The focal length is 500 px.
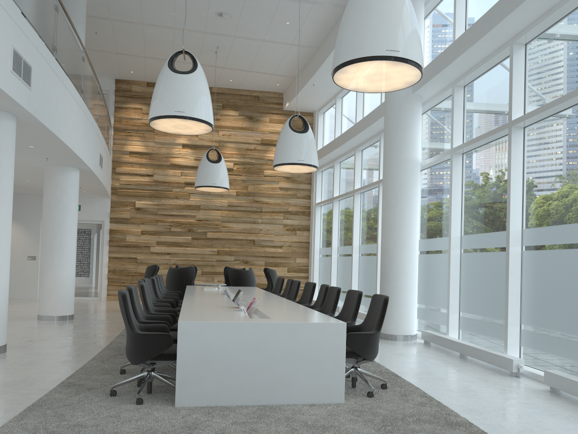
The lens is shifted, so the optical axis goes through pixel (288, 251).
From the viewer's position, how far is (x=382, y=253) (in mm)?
8878

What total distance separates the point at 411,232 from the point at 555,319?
3.26m

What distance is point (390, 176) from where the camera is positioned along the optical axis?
876cm

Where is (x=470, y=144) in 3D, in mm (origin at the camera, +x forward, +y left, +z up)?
(7503, -2720, 1607)

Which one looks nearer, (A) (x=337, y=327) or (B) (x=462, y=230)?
(A) (x=337, y=327)

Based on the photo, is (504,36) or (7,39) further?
(504,36)

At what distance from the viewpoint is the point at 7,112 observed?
6417mm

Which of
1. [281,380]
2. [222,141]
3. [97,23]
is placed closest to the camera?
[281,380]

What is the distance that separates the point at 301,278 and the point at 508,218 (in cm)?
982

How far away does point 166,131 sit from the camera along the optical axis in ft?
23.4

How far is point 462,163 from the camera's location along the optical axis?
8.06m

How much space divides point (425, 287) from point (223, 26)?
295 inches

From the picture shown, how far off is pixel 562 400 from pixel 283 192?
38.7 feet

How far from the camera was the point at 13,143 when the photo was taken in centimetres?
657

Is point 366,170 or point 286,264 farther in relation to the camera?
point 286,264

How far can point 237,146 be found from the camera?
15.7 m

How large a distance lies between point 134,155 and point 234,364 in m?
12.3

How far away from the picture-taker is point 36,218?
14.8m

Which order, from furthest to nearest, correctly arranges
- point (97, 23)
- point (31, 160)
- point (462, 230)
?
point (97, 23), point (31, 160), point (462, 230)

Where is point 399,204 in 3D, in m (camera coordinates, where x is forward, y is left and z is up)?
(8.67, -1.92, 0.81)

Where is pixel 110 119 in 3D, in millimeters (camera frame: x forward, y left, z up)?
(14196, 5066, 3745)

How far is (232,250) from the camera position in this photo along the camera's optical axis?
15.6m

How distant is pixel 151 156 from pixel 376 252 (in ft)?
25.5
